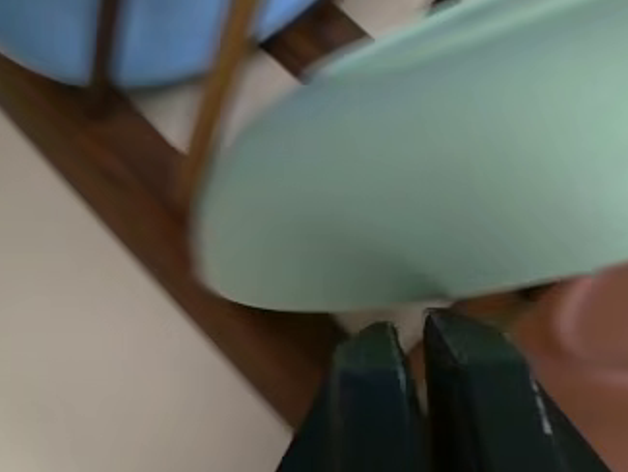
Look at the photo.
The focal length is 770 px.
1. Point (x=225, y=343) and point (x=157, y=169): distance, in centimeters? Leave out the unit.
6
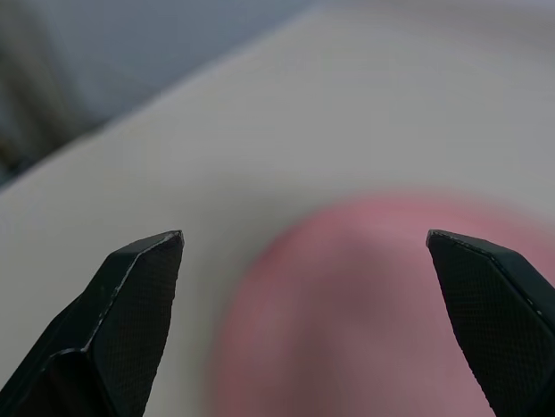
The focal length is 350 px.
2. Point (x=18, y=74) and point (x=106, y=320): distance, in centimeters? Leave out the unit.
108
